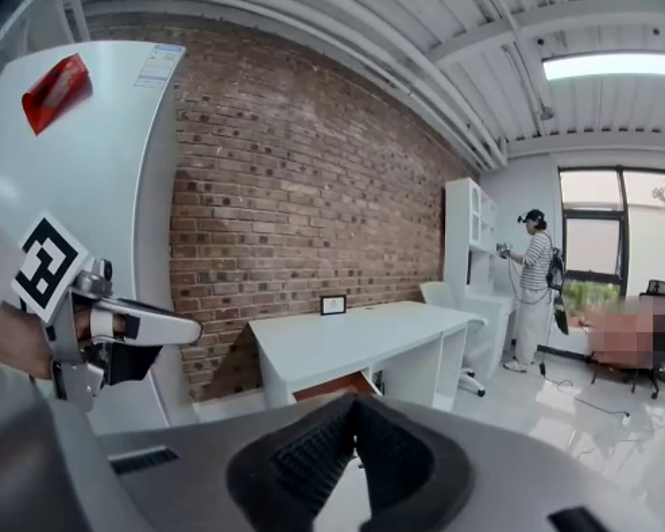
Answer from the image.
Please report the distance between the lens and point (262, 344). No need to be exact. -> 27 inches
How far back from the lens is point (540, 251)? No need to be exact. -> 52 inches
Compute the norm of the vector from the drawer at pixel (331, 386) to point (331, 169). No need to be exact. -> 46 inches
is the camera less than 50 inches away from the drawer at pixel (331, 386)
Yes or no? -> yes
